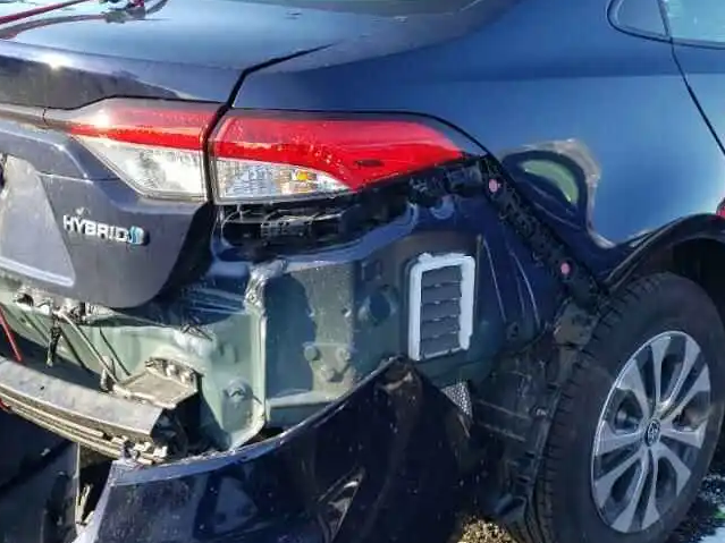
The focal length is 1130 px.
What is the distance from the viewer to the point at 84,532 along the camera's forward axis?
199cm

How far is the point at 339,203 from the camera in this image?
6.26 ft

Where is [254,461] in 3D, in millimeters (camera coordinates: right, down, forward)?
(-179, 319, 1889)

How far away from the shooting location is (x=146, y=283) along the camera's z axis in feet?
6.46

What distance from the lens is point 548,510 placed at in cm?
251

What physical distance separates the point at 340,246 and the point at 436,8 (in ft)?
2.01

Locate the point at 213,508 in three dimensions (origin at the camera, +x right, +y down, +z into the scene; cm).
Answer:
(-25, 40, 189)

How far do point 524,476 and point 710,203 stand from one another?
0.79 m

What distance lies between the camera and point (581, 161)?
2.29 meters

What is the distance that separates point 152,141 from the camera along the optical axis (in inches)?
77.0

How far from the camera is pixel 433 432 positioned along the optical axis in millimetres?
2117

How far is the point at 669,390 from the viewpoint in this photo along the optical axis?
2.75 m

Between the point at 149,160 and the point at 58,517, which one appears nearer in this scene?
the point at 149,160

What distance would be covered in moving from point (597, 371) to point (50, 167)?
3.95 feet

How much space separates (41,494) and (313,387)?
119 centimetres

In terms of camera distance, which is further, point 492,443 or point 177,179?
point 492,443

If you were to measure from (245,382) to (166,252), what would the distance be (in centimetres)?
26

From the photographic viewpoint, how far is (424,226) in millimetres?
1986

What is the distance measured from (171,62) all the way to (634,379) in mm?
1292

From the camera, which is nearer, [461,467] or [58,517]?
[461,467]

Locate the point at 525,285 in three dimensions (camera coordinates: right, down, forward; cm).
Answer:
(32, 3, 220)
